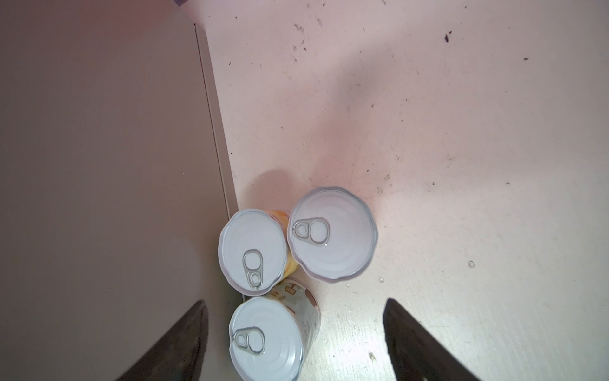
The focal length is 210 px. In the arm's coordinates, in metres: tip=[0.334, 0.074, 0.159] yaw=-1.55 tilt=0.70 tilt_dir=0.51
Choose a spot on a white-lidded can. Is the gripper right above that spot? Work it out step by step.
White-lidded can: at (333, 233)
Where the gripper would land: (329, 269)
Gap right in the picture: about 0.005 m
Gap up in the picture: about 0.028 m
Picture right, in the arm's axes = (cos(yaw), sin(yaw)) = (cos(-1.55), sin(-1.55)) = (0.021, -1.000)
Picture up, in the arm's axes = (-sin(yaw), cos(yaw)) = (1.000, 0.021)
Move = gap right * picture right + gap up * picture up = 0.005 * (0.021, -1.000) + 0.028 * (1.000, 0.021) = (0.028, -0.004) m
Goal = tip + move = (0.334, 0.074) + (0.028, -0.004) = (0.362, 0.070) m
Length of the move = sqrt(0.028^2 + (-0.004)^2) = 0.028 m
Lined up (within 0.02 m)? 0.028 >= 0.02, so no
